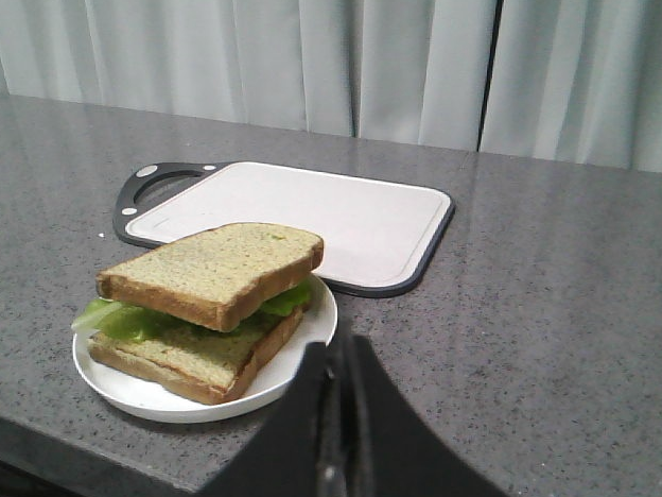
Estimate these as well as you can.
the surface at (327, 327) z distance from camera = 37.4 centimetres.
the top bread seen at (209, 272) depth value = 34.2 centimetres.
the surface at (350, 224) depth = 54.5 centimetres.
